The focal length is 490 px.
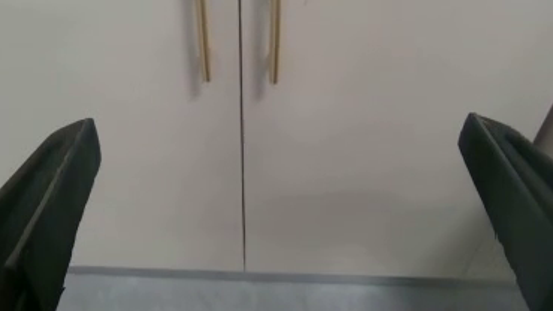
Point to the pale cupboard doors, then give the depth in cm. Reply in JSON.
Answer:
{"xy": [398, 105], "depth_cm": 58.7}

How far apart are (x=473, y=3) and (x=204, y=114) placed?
316 millimetres

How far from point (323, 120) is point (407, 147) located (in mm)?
117

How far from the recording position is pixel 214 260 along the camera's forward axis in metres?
0.837

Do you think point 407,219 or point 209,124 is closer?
point 209,124

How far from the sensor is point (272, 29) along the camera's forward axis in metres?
0.507

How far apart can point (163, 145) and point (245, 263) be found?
31.3cm

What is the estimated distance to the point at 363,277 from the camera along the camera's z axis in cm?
93.8

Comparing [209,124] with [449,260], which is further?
[449,260]

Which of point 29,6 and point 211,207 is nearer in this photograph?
point 29,6

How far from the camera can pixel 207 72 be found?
0.539 meters

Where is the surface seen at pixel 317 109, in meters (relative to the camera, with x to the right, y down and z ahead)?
(0.049, -0.055, 0.593)

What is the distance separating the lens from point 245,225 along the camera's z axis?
0.758m

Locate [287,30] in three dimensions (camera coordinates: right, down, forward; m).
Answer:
(0.011, -0.132, 0.519)

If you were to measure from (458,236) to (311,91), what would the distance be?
0.370 m

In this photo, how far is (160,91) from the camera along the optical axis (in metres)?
0.571

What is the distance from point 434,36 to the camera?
1.720 ft

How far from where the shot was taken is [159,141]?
2.050ft
